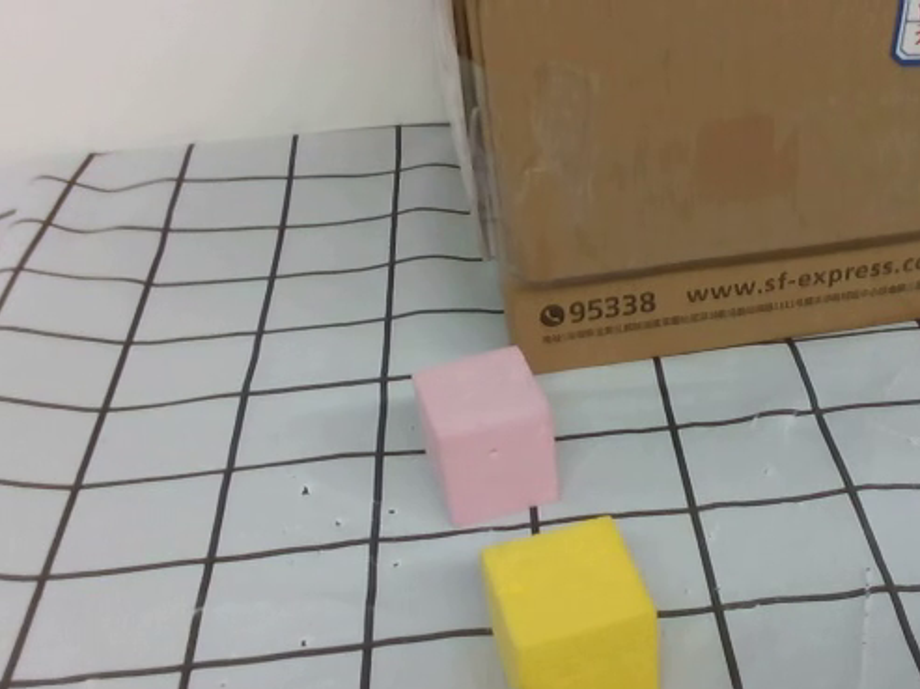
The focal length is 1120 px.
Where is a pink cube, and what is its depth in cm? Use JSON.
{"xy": [484, 406], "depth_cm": 32.7}
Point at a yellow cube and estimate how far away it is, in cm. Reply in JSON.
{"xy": [570, 605], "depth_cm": 26.8}
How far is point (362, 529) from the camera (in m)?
0.343
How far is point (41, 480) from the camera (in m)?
0.367
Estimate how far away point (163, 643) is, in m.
0.313
